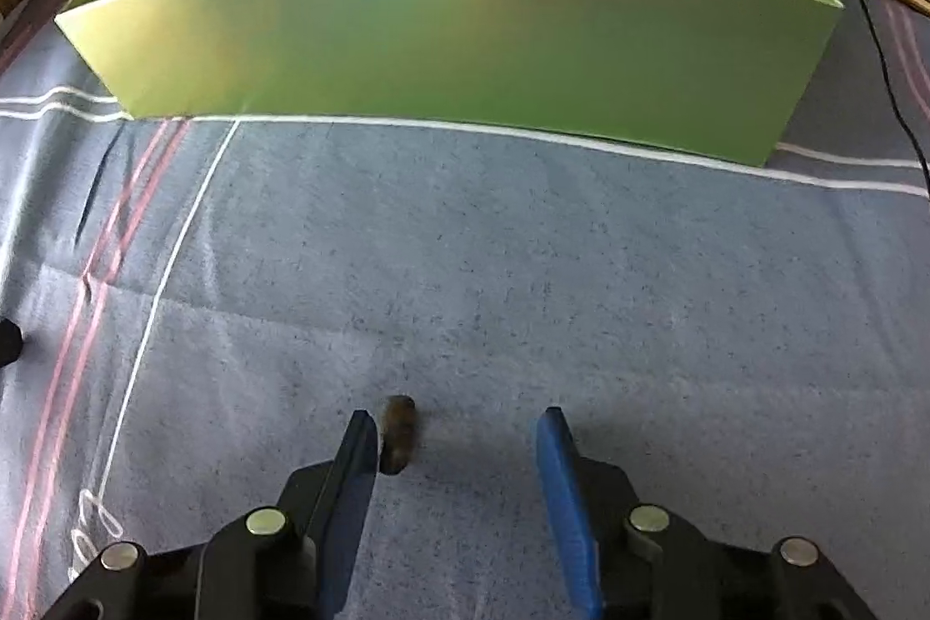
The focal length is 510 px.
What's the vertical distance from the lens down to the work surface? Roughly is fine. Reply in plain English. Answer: The camera is at 134 millimetres.
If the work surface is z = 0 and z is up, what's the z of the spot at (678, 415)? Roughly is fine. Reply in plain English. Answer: Its height is 0 millimetres.
